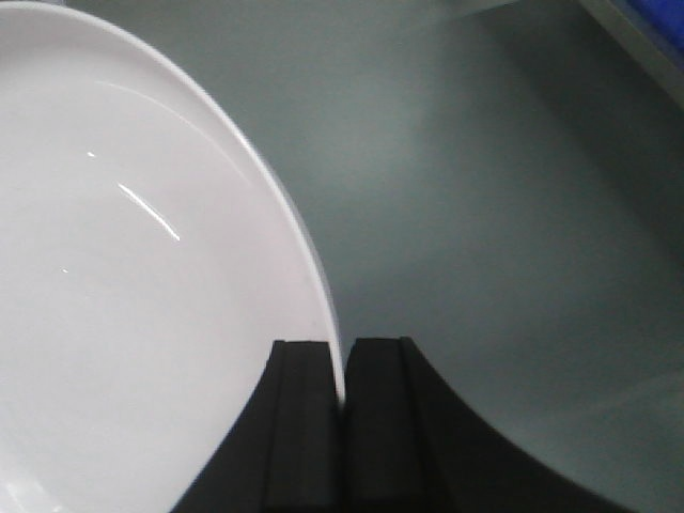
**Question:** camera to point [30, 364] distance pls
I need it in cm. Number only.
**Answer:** 16.9

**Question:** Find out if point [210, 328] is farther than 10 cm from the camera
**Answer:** yes

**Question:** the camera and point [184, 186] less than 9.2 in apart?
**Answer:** yes

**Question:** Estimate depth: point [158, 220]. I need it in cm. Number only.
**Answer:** 15.6

